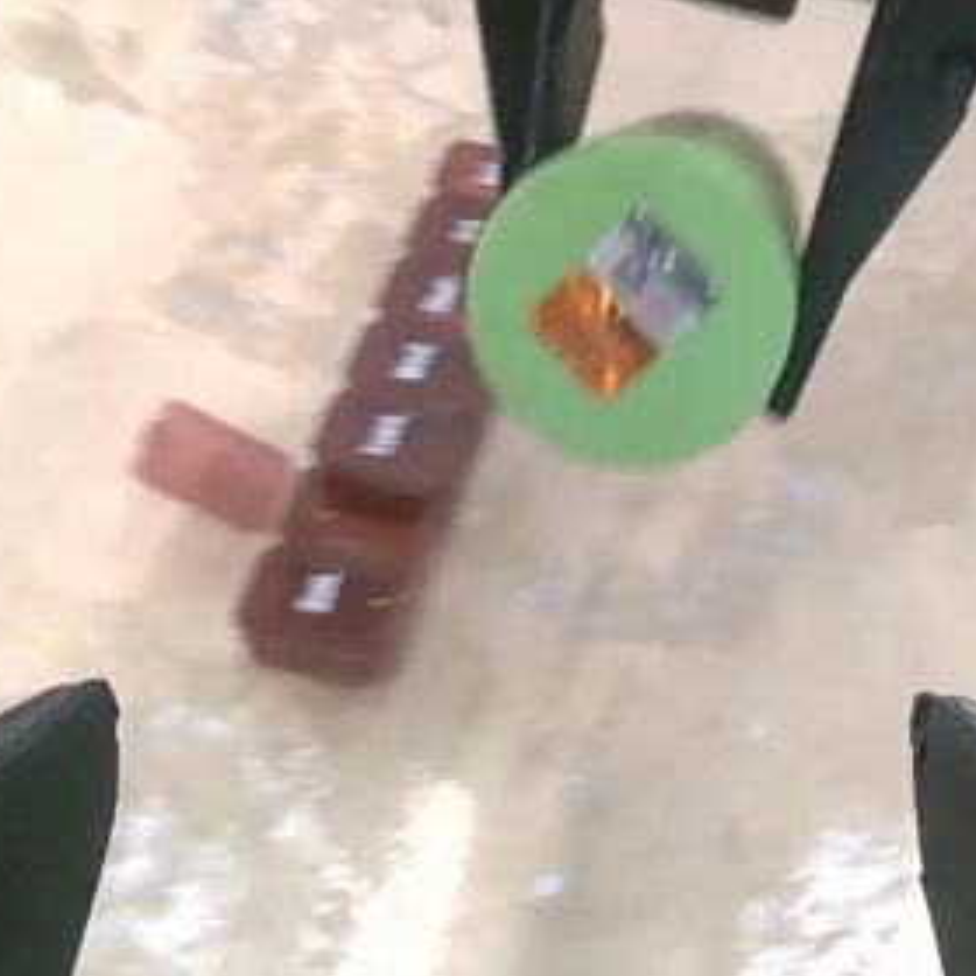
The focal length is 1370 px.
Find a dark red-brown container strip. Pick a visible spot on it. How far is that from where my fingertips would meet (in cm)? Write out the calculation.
Where the fingertips would meet: pixel (509, 737), depth ≈ 14.8 cm
Dark red-brown container strip: pixel (320, 620), depth ≈ 35.4 cm
Forward = object depth - fingertip depth = 35.4 - 14.8 = 20.6 cm
Right of the fingertips ≈ -6.1 cm
Down from the fingertips ≈ 0.4 cm
Total distance = sqrt(forward^2 + right^2 + down^2) = sqrt(20.6^2 + (-6.1)^2 + 0.4^2) = 21.5 cm
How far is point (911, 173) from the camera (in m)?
0.23
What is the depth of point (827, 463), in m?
0.42
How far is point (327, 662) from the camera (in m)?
0.35
